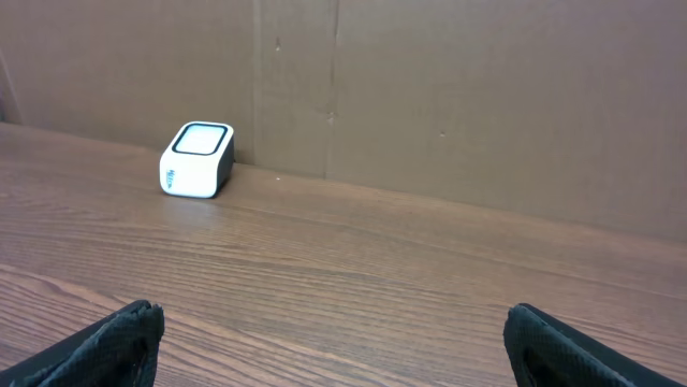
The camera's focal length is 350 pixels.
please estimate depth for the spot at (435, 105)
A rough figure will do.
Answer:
~57 centimeters
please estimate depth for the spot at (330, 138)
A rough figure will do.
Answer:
~64 centimeters
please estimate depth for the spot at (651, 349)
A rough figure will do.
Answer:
~35 centimeters
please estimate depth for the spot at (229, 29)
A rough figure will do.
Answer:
~60 centimeters
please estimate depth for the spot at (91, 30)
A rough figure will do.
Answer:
~67 centimeters
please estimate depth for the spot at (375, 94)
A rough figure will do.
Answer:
~59 centimeters
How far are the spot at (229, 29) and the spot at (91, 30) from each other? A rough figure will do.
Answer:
~30 centimeters
